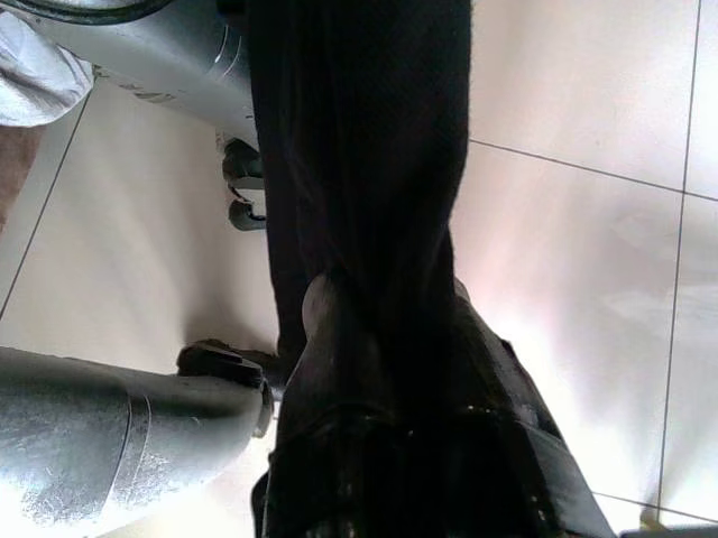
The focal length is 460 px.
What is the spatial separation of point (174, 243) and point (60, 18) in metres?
0.551

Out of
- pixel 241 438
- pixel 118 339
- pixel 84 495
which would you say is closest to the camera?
pixel 84 495

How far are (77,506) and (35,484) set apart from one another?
27 mm

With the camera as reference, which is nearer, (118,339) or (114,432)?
(114,432)

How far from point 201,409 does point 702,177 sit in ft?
2.908

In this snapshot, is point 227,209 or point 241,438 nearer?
point 241,438

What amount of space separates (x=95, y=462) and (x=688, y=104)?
99.8cm

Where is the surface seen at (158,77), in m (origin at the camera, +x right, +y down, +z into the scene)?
(-0.118, -0.111, 0.258)

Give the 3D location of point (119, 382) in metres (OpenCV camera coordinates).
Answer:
(-0.122, 0.060, 0.225)

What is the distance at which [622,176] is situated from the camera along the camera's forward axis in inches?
30.07

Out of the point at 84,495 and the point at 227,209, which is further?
the point at 227,209

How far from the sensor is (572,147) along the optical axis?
30.37 inches

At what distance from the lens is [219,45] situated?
0.816 ft

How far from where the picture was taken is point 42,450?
0.570 ft

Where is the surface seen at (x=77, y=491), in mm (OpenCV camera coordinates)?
(-121, 97, 189)

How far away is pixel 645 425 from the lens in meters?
0.698

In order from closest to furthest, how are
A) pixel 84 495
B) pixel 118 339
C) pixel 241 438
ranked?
pixel 84 495, pixel 241 438, pixel 118 339

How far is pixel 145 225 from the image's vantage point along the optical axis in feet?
2.378

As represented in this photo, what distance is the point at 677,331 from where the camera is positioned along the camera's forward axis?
725mm

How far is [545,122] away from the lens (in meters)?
0.779

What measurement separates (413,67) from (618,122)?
0.881 m

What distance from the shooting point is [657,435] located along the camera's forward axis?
2.280 ft

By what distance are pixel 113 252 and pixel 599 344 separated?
809 mm
